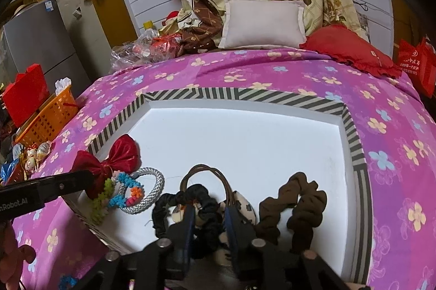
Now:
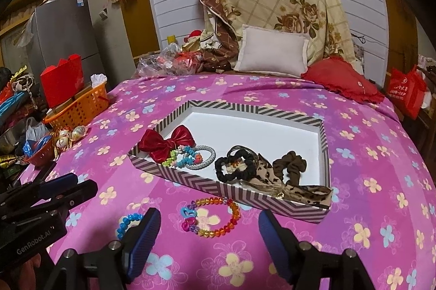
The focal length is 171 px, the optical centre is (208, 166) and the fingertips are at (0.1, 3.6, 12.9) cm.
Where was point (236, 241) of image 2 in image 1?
out of view
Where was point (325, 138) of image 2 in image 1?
[355, 137]
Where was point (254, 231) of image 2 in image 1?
out of view
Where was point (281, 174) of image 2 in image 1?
[276, 232]
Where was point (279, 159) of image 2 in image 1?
[273, 197]
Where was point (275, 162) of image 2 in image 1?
[263, 204]
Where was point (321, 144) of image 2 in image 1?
[349, 149]
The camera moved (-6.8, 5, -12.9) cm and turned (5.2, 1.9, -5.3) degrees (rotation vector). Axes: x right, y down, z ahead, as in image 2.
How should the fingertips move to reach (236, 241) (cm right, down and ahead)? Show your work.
Same point in image 1: out of view, so can't triangulate
Depth: about 18.8 cm
Right of the camera: about 3.4 cm
Down from the camera: about 9.0 cm
From the fingertips = (right, down, depth) - fingertips = (3.4, 9.0, 18.8) - (0.1, 3.6, 12.9) = (3.3, 5.4, 5.9) cm
If I closed now, would that point be between the fingertips? no
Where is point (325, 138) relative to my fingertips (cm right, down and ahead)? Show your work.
Same point in image 1: (355, 137)
Lens distortion: too large to triangulate
Depth: about 24.4 cm
Right of the camera: about 20.4 cm
Down from the camera: about -4.8 cm
From the fingertips = (right, down, depth) - fingertips = (20.4, -4.8, 24.4) - (0.1, 3.6, 12.9) = (20.3, -8.4, 11.5) cm
If I closed now, would that point be between the fingertips? no
